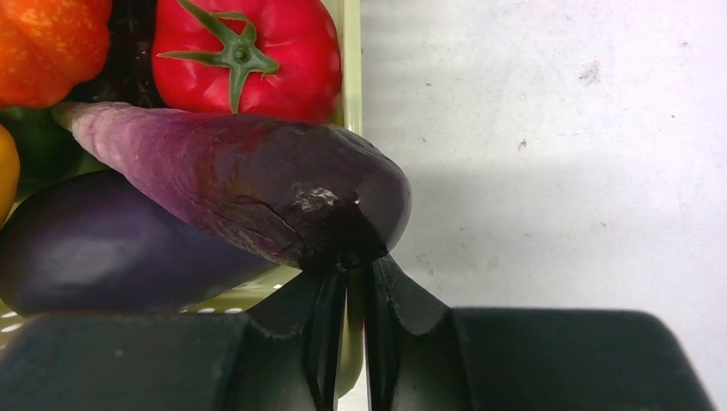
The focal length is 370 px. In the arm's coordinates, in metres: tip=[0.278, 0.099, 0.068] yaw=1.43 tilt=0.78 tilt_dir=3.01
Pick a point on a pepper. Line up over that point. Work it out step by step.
Pepper: pixel (49, 149)
Spot straight below the gripper: (353, 250)
Error right in the image ~ -0.128 m
Error up in the image ~ 0.040 m
Image right, in the arm's axes = (cos(yaw), sin(yaw)) = (cos(1.43), sin(1.43)) = (0.140, 0.990)
Image up, in the arm's axes = (-sin(yaw), cos(yaw)) = (-0.990, 0.140)
Move = error right * image right + error up * image up = -0.128 * (0.140, 0.990) + 0.040 * (-0.990, 0.140) = (-0.058, -0.121) m
Target = tip + move = (0.278, 0.099) + (-0.058, -0.121) = (0.220, -0.022) m
Length of the move = sqrt((-0.058)**2 + (-0.121)**2) = 0.134 m
Lined up before moving (within 0.02 m)? 0.134 >= 0.02, so no
